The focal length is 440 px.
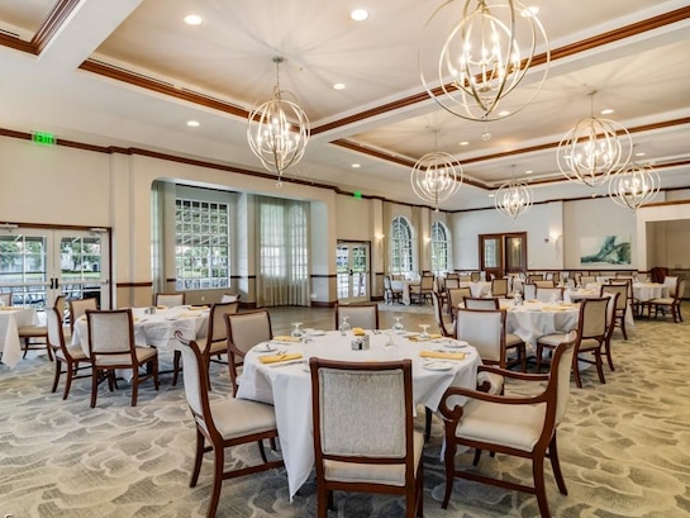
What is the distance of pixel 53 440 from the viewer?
11.0 feet

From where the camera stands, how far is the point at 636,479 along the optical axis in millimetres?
2784

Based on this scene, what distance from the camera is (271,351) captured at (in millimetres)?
2980

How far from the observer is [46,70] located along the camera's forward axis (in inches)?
194

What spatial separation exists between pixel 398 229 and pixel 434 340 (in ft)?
43.7

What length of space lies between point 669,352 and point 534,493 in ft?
17.9

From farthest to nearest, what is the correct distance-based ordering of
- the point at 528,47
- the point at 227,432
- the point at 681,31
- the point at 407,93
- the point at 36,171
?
the point at 36,171 > the point at 407,93 > the point at 528,47 > the point at 681,31 > the point at 227,432

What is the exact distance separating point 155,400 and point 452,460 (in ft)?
10.2

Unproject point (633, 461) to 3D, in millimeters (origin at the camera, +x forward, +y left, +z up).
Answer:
(3022, -1952, -1373)

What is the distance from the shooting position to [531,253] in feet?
55.0

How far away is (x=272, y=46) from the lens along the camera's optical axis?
16.2 feet

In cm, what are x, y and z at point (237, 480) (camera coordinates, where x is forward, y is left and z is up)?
(275, 69, -141)

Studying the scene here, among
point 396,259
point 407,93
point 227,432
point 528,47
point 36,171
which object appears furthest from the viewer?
point 396,259

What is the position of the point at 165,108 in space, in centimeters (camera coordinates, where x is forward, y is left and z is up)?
(632, 264, 221)

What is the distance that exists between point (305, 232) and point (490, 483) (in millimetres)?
11032

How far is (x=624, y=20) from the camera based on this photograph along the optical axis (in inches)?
181

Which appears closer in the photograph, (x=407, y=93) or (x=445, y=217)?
(x=407, y=93)

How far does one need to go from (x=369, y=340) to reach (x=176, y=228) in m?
9.08

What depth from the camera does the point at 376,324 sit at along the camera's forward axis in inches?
170

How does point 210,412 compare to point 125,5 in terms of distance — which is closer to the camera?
point 210,412

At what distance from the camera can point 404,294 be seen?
1338 cm

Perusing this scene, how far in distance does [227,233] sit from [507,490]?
1071cm

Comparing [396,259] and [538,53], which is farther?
[396,259]
